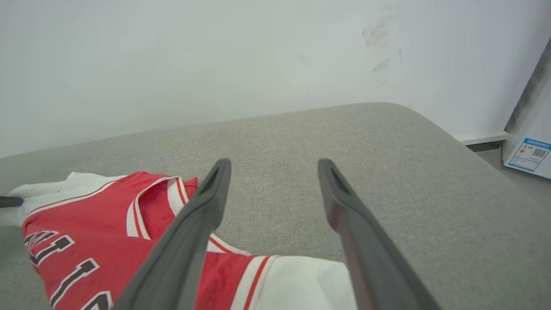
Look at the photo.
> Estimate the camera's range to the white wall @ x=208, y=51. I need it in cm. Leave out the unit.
55.2
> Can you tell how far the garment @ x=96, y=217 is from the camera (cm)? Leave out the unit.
23.1
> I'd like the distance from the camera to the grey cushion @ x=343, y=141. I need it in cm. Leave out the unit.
36.2
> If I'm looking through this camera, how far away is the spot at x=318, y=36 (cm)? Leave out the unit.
55.6
